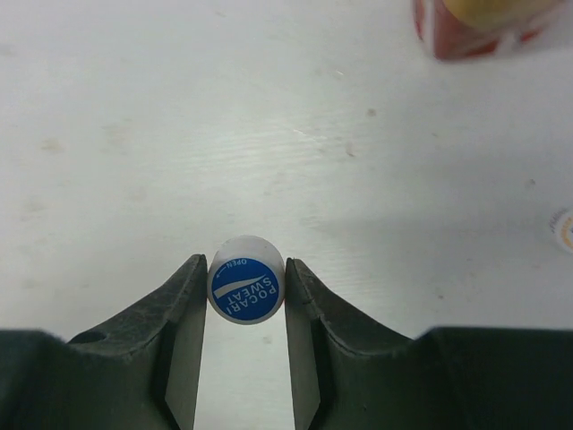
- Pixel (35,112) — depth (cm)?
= 32.9
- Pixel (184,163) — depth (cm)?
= 30.3
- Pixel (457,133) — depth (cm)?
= 25.8
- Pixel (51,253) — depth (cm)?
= 34.3
